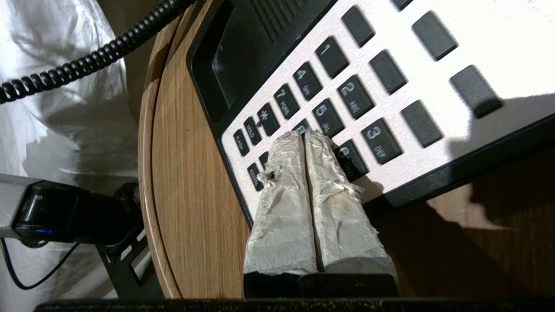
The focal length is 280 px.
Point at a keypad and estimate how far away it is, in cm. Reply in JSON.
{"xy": [324, 113], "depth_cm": 11.9}
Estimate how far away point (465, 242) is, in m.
0.122
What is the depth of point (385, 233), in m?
0.145
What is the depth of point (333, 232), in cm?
7.6
